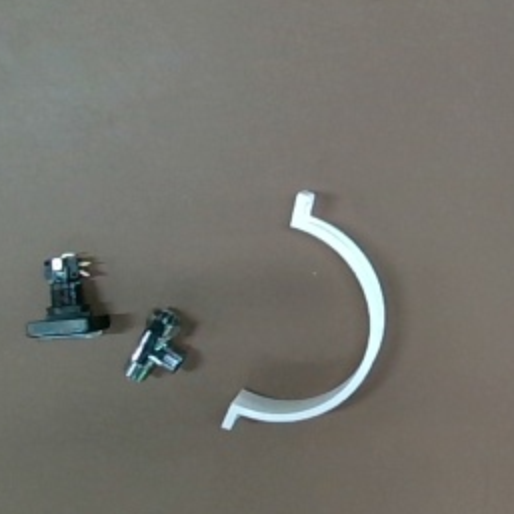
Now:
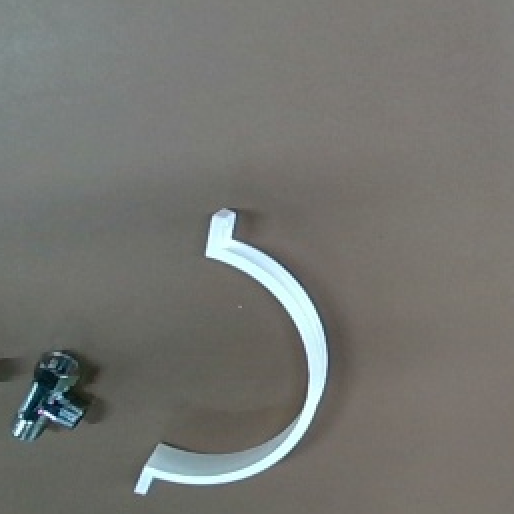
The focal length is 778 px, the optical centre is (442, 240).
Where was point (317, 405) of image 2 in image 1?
[374, 358]
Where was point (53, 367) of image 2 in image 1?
[161, 318]
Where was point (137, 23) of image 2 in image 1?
[244, 41]
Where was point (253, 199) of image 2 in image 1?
[329, 183]
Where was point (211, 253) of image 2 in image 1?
[294, 224]
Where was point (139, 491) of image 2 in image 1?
[225, 426]
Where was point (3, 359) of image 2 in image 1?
[120, 314]
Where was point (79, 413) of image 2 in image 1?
[179, 359]
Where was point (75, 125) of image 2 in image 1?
[191, 121]
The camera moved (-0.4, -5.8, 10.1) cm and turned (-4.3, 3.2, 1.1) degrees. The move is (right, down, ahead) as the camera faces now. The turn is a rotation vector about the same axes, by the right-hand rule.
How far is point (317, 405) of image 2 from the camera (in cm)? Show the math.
In image 1: (374, 358)
Lens distortion: small
Corrected for the turn = (374, 358) rotated by (4.3, -3.2, -1.1) degrees = (332, 301)
Shift in y = 301 - 405 = -104 px
Pixels from centre = 301 - 240 = 61 px
Depth = (focal length * move down - pixels from centre * move ahead) / shift = (778 * (-5.8) - 61 * 10.1) / (-104) = (-4512.4 - 616.1) / (-104) = -5128.5 / (-104) = 49.3 cm
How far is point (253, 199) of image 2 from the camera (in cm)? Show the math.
In image 1: (329, 183)
Lens distortion: small
Corrected for the turn = (329, 183) rotated by (4.3, -3.2, -1.1) degrees = (281, 126)
Shift in y = 126 - 199 = -73 px
Pixels from centre = 126 - 240 = -114 px
Depth = (focal length * move down - pixels from centre * move ahead) / shift = (778 * (-5.8) - (-114) * 10.1) / (-73) = (-4512.4 - (-1151.4)) / (-73) = -3361 / (-73) = 46.0 cm
